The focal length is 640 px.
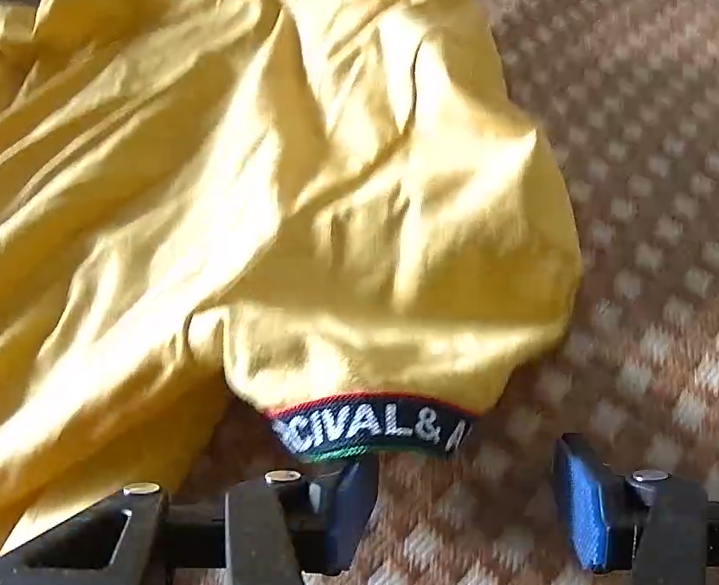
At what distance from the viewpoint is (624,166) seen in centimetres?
23.3

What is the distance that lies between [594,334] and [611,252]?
34mm

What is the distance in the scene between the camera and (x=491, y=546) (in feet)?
0.54

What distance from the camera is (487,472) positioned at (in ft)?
0.59

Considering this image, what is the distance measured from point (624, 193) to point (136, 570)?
0.21 metres

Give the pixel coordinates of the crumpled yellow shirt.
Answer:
[209,201]

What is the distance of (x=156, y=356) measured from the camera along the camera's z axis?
0.16m

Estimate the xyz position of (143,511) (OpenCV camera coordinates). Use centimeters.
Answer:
(-3.2, 3.1, 8.7)

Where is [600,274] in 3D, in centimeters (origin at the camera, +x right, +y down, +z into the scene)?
(8.1, -0.6, 20.7)

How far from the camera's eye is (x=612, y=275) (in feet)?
0.68

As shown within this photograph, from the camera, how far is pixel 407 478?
0.605 feet

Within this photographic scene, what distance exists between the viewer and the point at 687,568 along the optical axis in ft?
0.21

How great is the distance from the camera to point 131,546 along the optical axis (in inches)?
3.00
